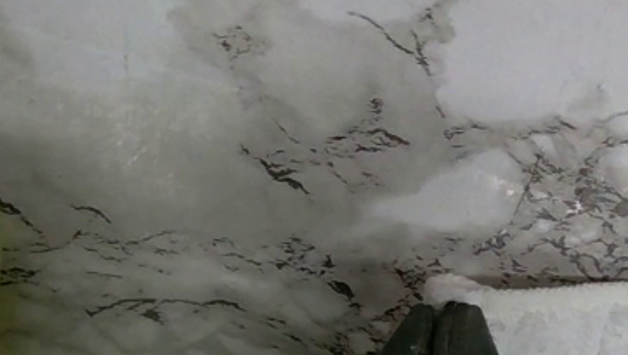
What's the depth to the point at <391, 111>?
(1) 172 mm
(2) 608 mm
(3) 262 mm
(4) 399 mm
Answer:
(1)
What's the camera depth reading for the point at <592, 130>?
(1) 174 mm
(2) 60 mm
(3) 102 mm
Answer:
(1)
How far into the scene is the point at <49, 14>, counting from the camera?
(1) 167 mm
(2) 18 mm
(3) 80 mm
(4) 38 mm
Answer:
(1)
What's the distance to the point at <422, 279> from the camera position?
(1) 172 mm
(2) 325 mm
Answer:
(1)
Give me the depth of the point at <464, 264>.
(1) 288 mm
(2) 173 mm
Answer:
(2)
